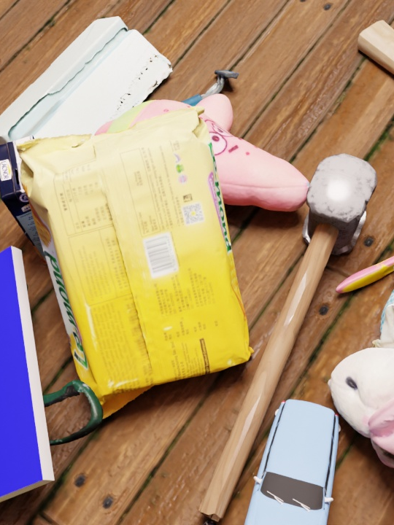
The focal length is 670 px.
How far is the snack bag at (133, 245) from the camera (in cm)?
55.5
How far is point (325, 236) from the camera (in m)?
0.55
